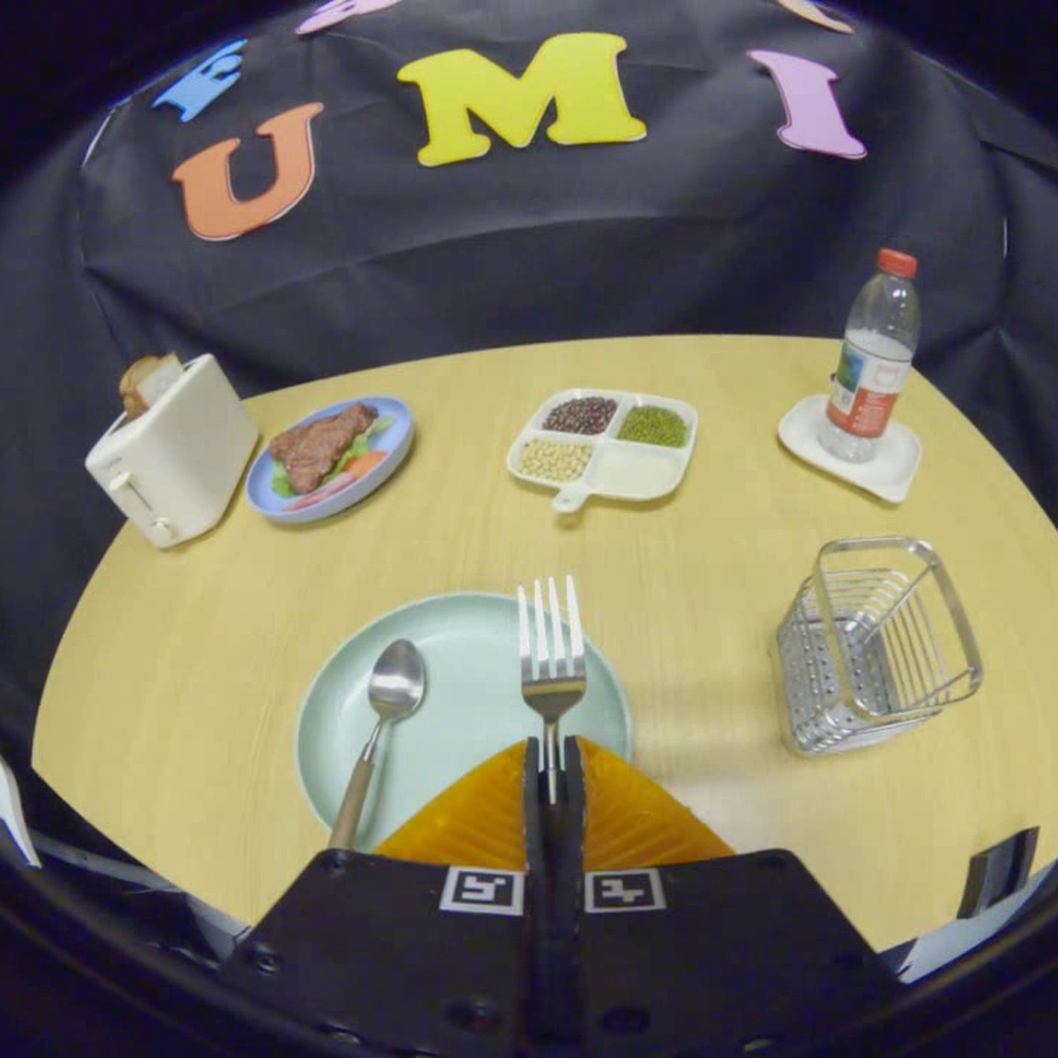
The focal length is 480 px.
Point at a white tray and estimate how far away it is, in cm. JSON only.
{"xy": [612, 450], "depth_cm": 41.2}
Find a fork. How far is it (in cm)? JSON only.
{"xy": [553, 666], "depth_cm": 16.2}
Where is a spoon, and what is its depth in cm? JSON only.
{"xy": [397, 681], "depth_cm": 27.2}
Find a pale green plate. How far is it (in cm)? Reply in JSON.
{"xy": [475, 717], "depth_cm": 25.8}
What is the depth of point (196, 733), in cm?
24.6
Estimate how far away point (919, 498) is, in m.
0.344
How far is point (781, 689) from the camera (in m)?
0.248
